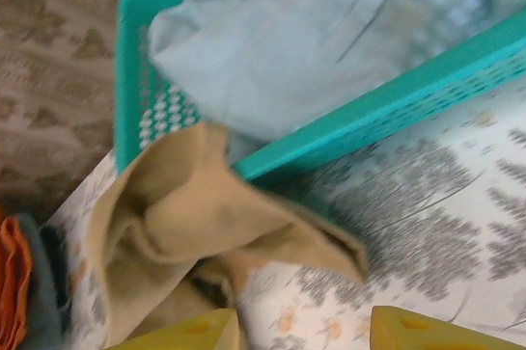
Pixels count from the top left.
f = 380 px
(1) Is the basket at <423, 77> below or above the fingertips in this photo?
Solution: above
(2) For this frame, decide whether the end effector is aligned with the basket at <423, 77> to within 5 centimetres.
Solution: no
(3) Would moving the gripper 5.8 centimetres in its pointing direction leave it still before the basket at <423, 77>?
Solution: yes
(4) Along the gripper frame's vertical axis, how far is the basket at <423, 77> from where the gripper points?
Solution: up by 4.5 centimetres
